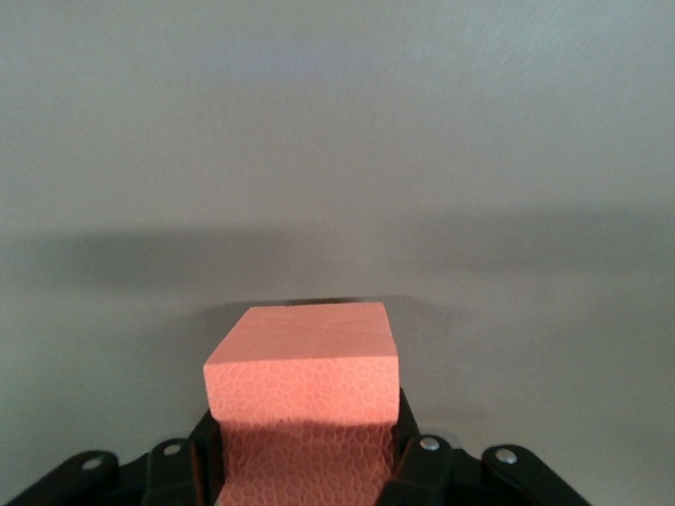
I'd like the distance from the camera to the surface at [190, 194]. 0.188 m
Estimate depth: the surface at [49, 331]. 0.206 m
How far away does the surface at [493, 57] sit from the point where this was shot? 0.175 m
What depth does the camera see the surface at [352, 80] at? 0.178 m
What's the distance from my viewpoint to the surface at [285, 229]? 0.195 m
